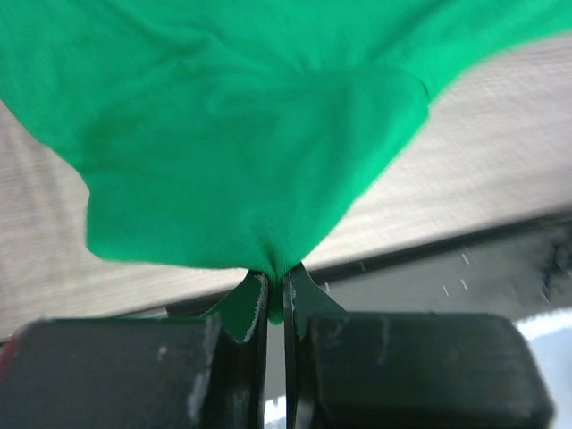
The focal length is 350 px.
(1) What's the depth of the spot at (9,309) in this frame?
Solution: 21.0cm
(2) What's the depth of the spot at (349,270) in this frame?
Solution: 26.7cm
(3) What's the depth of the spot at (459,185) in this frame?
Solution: 26.1cm
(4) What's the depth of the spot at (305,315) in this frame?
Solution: 8.0cm
